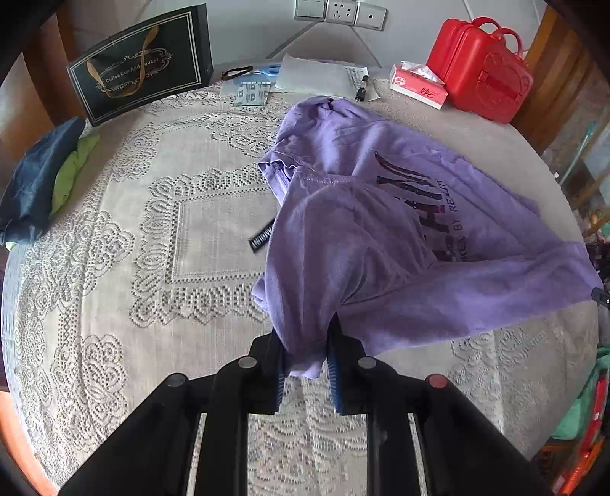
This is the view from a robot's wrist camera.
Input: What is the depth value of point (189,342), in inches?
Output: 6.7 inches
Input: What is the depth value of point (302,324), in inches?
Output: 4.0 inches
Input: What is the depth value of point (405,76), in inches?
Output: 12.7 inches
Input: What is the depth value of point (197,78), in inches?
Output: 11.9 inches
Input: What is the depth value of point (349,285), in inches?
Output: 4.8 inches
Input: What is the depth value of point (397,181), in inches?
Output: 9.5 inches
